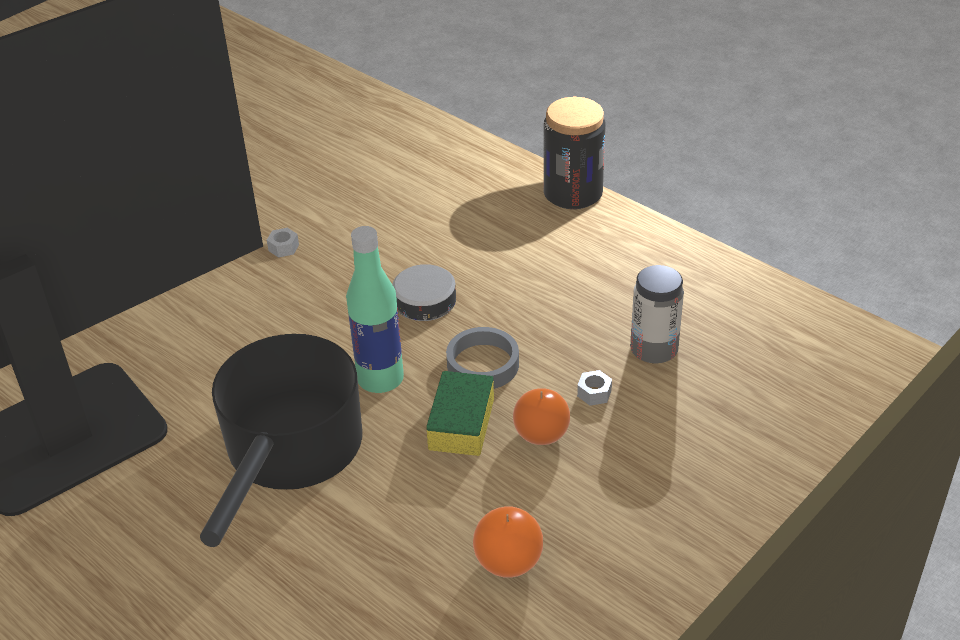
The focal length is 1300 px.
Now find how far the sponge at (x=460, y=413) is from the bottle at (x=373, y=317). 0.15 m
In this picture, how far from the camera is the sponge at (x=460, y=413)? 1.55 m
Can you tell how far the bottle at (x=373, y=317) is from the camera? 1.55 m
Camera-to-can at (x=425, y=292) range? 1.72 m
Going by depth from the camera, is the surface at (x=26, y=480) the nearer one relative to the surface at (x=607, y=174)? Yes
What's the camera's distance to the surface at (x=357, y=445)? 1.56 m
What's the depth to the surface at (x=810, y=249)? 2.77 m
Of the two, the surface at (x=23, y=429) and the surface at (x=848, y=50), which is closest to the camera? The surface at (x=23, y=429)
